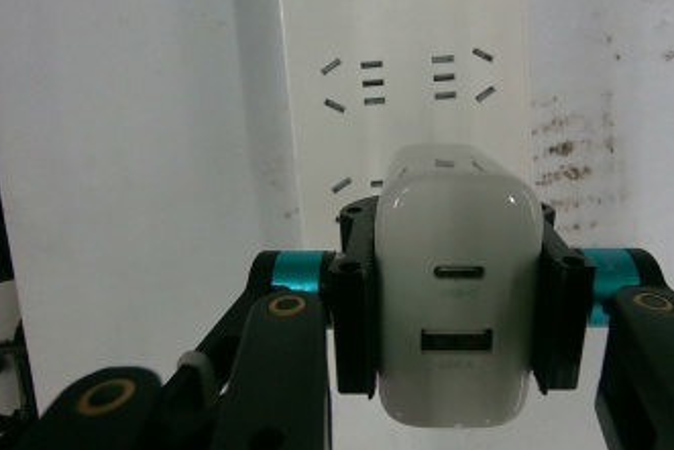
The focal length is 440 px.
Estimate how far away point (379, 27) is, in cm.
15.3
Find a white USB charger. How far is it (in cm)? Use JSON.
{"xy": [455, 300], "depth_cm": 8.3}
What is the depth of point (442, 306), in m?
0.084
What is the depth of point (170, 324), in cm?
19.2
